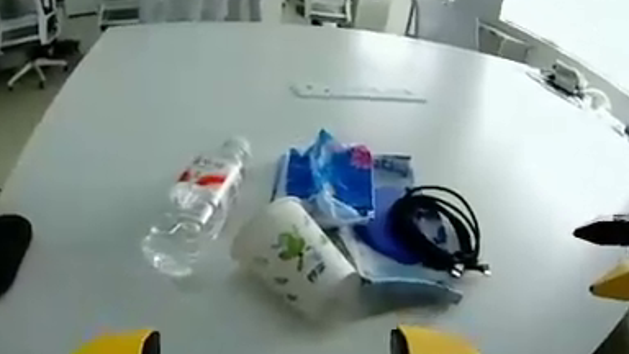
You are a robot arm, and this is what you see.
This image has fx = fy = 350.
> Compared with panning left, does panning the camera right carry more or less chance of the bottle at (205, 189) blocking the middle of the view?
Less
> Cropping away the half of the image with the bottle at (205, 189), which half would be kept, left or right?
Right
